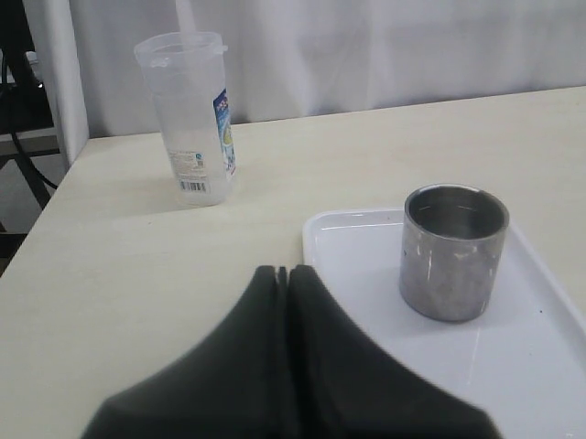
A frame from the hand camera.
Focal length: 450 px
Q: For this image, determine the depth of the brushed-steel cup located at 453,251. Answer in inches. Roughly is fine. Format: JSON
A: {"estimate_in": 12}
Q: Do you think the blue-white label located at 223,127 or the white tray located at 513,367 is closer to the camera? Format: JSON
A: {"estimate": "white tray"}
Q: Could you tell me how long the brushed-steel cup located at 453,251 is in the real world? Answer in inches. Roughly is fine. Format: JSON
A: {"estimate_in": 4}
